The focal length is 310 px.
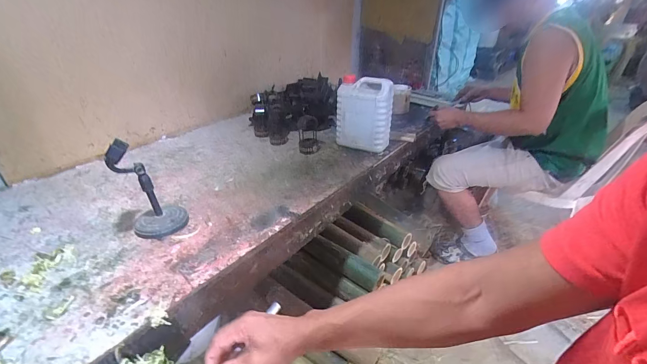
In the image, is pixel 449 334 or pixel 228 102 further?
pixel 228 102

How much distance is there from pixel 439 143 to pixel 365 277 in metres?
1.296

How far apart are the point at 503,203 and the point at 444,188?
640mm

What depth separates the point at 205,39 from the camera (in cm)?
133.6

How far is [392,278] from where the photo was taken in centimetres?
110.0

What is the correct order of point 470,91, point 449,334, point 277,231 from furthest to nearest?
point 470,91 → point 277,231 → point 449,334

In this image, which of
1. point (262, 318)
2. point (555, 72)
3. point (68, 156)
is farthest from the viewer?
point (555, 72)

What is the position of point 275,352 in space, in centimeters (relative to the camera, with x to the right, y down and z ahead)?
(-6.2, 21.8, 39.1)

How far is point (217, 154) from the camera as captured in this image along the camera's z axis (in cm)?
101.5

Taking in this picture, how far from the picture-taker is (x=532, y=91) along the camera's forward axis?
3.572 ft

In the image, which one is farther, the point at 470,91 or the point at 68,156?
the point at 470,91

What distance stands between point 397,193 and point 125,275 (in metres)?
1.461

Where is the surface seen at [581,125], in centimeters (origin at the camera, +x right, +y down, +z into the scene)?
(88.9, -19.7, 105.2)

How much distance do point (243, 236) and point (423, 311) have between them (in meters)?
0.418

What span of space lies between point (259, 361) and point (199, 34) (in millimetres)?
1336

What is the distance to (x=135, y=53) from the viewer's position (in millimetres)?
950

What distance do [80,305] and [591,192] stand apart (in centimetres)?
146.2

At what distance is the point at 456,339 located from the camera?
0.353 meters

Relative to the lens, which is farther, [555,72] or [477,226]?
[477,226]

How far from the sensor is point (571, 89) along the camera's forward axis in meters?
0.973

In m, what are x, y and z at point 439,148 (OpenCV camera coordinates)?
(0.757, -0.218, 1.993)

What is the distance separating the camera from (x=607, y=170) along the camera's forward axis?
1005mm

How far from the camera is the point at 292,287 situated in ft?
3.476
